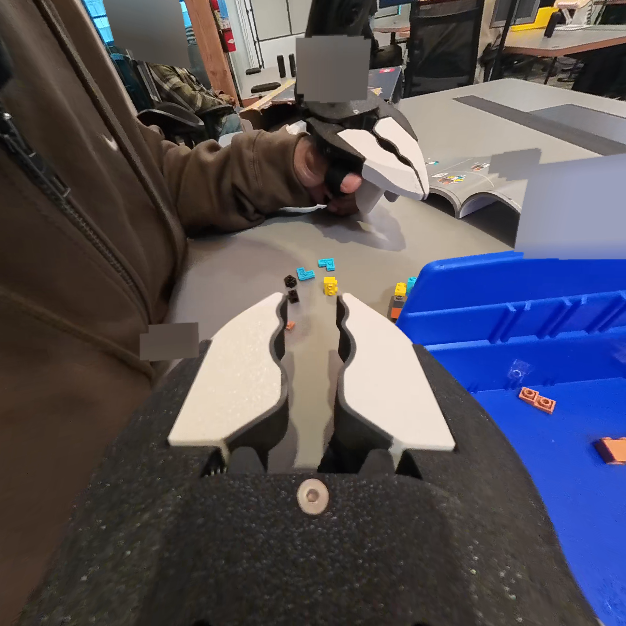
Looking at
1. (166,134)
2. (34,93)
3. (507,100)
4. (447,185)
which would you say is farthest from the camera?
(507,100)

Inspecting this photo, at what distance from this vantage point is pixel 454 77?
1771 millimetres

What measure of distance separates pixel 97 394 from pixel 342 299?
152mm

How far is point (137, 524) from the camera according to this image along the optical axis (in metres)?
0.046

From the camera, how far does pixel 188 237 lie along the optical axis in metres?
0.351

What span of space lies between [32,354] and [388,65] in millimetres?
4511

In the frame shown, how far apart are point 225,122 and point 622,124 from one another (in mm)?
1974

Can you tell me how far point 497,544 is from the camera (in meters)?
0.045

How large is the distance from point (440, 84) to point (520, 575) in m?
2.607

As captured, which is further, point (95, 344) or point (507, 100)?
point (507, 100)

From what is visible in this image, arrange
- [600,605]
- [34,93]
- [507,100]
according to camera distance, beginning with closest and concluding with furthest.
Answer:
1. [600,605]
2. [34,93]
3. [507,100]

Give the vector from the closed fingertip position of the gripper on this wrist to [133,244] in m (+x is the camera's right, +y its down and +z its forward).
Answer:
(-0.141, -0.046, 0.063)

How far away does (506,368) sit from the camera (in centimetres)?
15.3

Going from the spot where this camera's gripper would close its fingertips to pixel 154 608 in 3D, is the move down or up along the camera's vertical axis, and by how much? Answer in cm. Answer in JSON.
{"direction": "down", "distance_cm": 5.0}

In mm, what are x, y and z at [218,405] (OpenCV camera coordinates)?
(-25, 25, 71)

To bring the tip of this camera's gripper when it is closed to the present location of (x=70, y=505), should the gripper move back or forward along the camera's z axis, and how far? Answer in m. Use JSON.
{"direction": "back", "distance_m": 0.018}

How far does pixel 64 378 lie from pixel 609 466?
286 millimetres

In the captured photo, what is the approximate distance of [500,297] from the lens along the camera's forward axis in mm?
118

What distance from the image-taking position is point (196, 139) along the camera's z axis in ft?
1.627

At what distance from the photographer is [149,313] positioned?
0.219 metres

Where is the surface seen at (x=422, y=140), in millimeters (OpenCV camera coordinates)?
(196, -308, 470)

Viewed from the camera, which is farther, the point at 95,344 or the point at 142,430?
the point at 95,344

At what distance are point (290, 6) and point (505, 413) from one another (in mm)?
6670

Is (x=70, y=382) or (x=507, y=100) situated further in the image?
(x=507, y=100)

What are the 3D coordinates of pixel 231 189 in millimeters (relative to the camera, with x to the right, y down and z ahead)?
(-100, -150, 319)

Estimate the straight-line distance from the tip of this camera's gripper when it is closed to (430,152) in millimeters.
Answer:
427

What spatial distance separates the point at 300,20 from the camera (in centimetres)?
434.2
